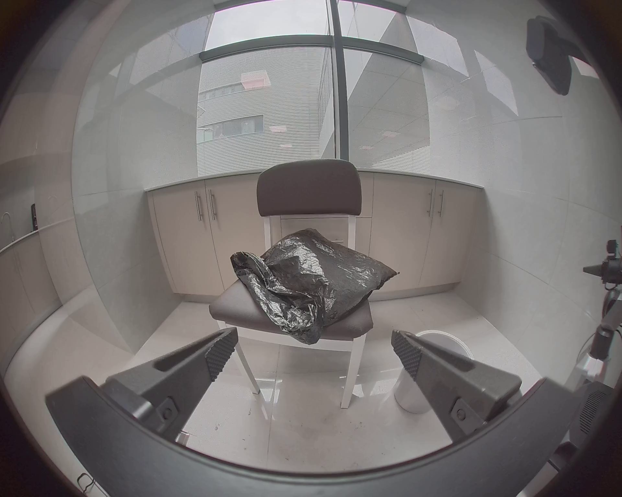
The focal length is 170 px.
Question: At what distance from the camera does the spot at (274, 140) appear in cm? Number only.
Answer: 106.0

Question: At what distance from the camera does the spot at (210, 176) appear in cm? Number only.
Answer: 69.1

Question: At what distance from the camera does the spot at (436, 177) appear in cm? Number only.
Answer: 72.6

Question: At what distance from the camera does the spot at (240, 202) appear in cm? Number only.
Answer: 74.5

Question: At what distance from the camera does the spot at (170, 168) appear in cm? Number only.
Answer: 84.6

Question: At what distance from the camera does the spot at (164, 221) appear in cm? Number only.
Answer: 75.1

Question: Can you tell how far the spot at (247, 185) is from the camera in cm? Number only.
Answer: 72.0

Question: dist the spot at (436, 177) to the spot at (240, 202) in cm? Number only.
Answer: 101.2

